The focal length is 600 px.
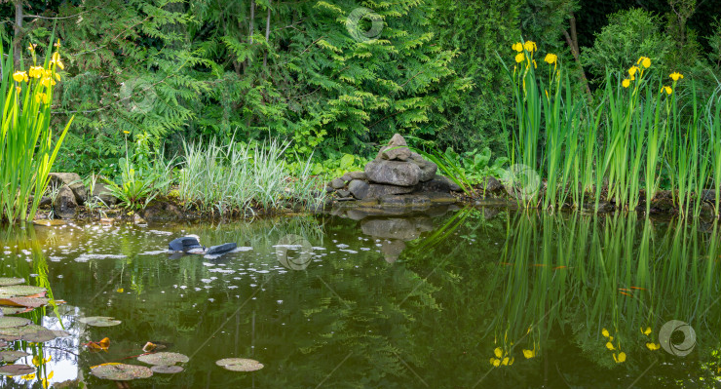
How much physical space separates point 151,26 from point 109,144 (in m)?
1.22

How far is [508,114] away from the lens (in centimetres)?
784

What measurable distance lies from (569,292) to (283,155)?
4.73m

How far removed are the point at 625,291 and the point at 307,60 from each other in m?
5.05

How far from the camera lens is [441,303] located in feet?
8.36

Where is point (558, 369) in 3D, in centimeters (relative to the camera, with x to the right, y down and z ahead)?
(62, 55, 190)

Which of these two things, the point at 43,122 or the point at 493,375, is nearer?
the point at 493,375

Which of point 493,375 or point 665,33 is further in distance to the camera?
point 665,33

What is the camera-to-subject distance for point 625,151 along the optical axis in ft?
15.5

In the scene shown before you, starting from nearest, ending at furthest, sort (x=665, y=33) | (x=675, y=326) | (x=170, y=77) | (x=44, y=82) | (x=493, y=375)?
(x=493, y=375) < (x=675, y=326) < (x=44, y=82) < (x=170, y=77) < (x=665, y=33)

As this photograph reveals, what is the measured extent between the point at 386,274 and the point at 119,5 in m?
4.53

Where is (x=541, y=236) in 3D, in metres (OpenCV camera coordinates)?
(1.21, 0.28, 4.05)

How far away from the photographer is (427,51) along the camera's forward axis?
25.1 feet

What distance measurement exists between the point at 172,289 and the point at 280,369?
3.30 feet

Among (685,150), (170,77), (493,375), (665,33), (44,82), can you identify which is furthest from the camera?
(665,33)

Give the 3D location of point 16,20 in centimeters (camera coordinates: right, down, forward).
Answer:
(-334, -168, 579)

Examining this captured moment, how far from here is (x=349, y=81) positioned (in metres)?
7.36

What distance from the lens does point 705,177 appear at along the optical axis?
520cm

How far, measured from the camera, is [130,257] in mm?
3194

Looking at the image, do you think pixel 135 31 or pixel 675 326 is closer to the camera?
pixel 675 326

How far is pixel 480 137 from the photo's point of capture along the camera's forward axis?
749 cm

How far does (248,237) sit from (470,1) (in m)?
4.82

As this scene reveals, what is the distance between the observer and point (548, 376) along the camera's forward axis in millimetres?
1840
